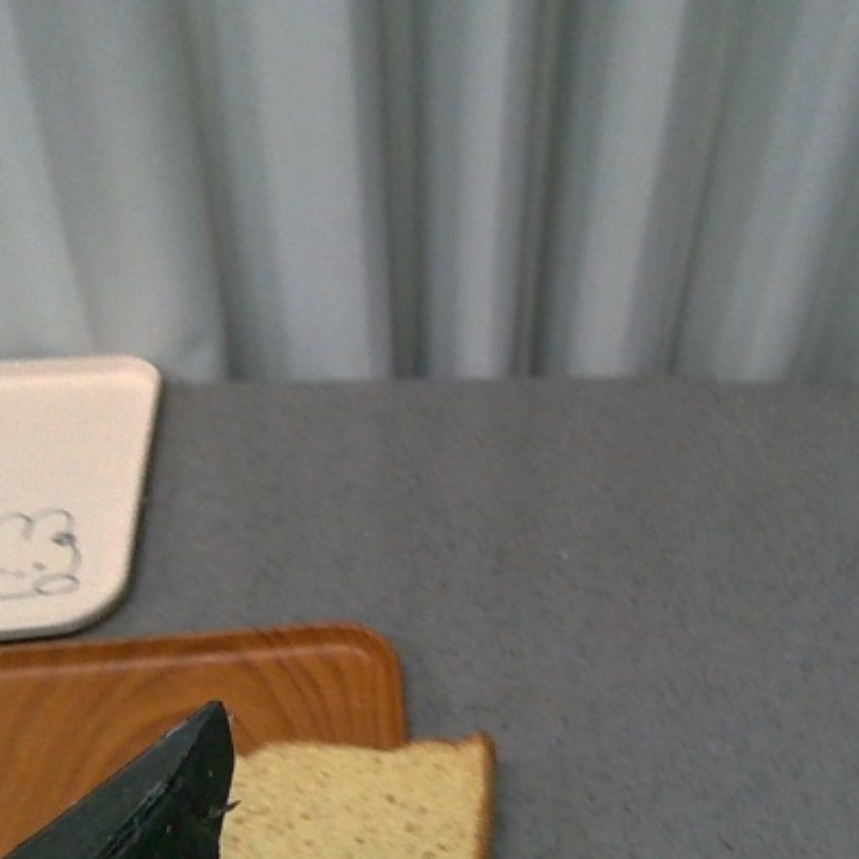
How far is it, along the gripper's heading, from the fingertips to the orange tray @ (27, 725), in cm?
21.6
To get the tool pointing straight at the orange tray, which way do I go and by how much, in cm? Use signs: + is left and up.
[+22.5, -20.3]
